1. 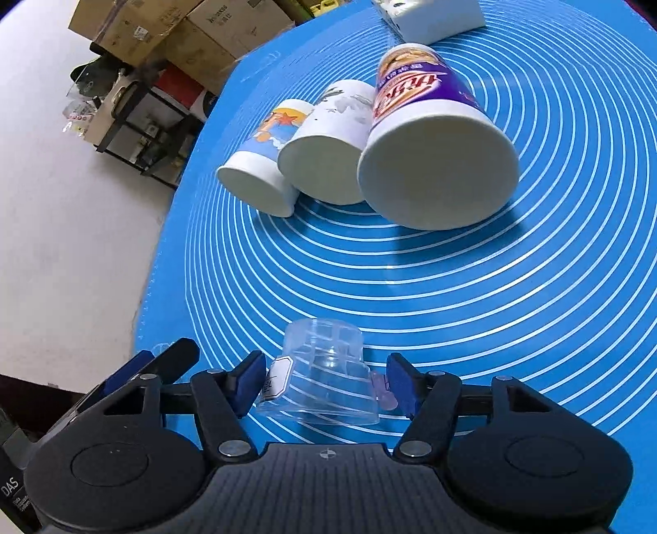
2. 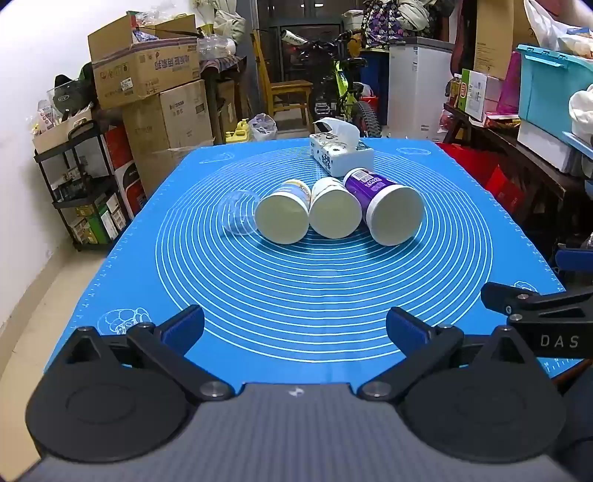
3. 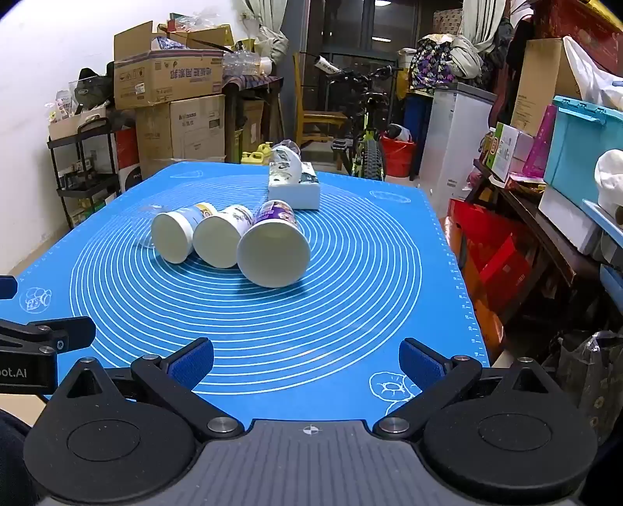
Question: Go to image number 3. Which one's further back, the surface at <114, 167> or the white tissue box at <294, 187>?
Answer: The surface at <114, 167>

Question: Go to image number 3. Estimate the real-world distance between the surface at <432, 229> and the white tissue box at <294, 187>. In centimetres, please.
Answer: 26.1 cm

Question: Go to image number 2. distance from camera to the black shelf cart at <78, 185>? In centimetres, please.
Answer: 90.9 cm

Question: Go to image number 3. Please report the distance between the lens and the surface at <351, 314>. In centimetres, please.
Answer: 31.1 cm

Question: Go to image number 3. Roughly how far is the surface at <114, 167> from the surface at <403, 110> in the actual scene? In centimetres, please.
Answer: 217.8 cm

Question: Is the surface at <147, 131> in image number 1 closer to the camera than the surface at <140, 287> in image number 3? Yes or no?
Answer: No

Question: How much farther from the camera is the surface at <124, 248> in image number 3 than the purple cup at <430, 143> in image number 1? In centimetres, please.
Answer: 26.6 cm

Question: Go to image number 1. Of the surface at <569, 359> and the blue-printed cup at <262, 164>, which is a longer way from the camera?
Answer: The blue-printed cup at <262, 164>

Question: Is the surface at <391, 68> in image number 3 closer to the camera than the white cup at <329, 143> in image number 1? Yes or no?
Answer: No

